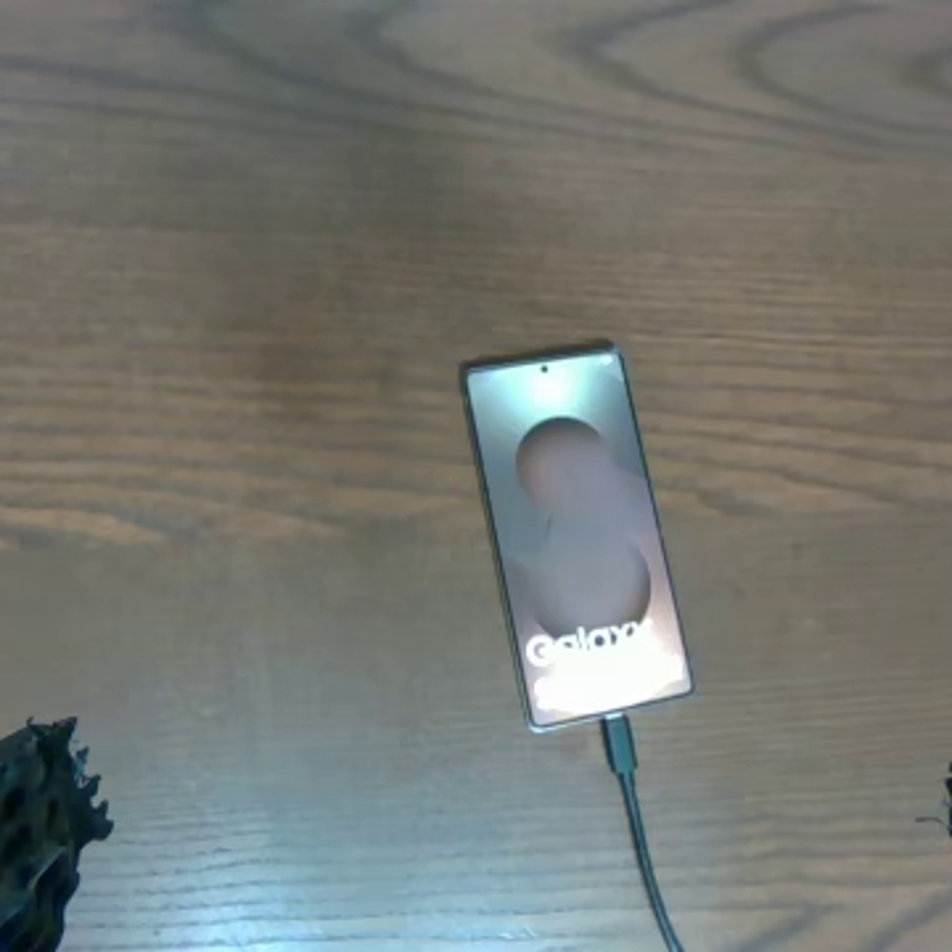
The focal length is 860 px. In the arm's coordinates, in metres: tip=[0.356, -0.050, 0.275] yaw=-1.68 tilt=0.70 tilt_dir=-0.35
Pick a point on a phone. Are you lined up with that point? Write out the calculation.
Phone: pixel (554, 424)
Spot straight below the gripper: (363, 695)
Offset right in the image ≈ 0.079 m
Offset up in the image ≈ 0.120 m
Image right, in the arm's axes = (cos(yaw), sin(yaw)) = (cos(-1.68), sin(-1.68)) = (-0.109, -0.994)
Image up, in the arm's axes = (-sin(yaw), cos(yaw)) = (0.994, -0.109)
Move = offset right × image right + offset up × image up = 0.079 × (-0.109, -0.994) + 0.120 × (0.994, -0.109) = (0.111, -0.092) m
New position = tip + move = (0.356, -0.050) + (0.111, -0.092) = (0.467, -0.142) m
Length of the move = √(0.111² + (-0.092)²) = 0.144 m
Lined up (within 0.02 m)? 0.144 ≥ 0.02, so no
